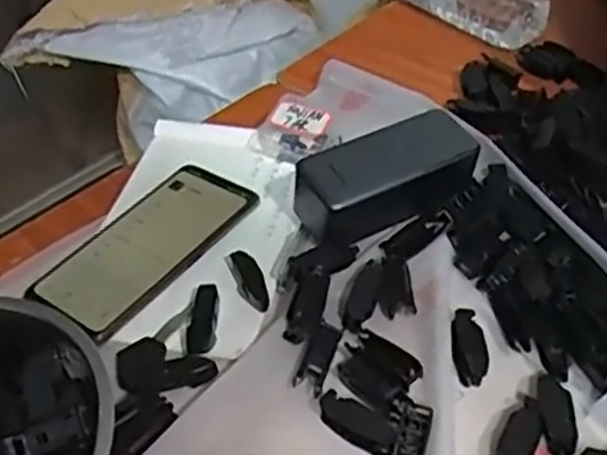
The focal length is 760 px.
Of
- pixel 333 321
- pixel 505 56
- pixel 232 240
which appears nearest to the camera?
pixel 333 321

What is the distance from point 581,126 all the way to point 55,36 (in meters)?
0.86

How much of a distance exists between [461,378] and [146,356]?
0.20m

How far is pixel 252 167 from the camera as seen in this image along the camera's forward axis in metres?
0.60

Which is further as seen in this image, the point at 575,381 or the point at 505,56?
the point at 505,56

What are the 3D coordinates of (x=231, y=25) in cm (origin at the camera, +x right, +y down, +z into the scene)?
(-11.1, -30.8, 115.8)

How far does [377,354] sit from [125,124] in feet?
3.07

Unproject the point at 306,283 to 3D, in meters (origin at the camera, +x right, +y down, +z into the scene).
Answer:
(0.002, 0.035, 0.485)

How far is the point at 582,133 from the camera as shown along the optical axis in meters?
0.55

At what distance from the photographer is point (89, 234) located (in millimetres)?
558

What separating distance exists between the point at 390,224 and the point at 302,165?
76 millimetres

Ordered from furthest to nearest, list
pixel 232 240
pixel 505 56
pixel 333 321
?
pixel 505 56 → pixel 232 240 → pixel 333 321

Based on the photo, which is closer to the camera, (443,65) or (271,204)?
(271,204)

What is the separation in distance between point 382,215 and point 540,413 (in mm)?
174

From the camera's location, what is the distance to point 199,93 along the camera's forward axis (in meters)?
1.20

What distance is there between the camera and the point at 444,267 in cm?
51.0

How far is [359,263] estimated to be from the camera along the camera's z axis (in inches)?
20.21

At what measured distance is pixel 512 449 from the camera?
40.4cm

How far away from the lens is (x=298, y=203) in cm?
54.9

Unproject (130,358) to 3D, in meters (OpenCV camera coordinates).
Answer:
(-0.109, 0.083, 0.480)

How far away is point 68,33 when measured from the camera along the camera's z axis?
1124mm

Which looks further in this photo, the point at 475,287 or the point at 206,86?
the point at 206,86

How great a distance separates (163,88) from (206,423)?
2.758ft
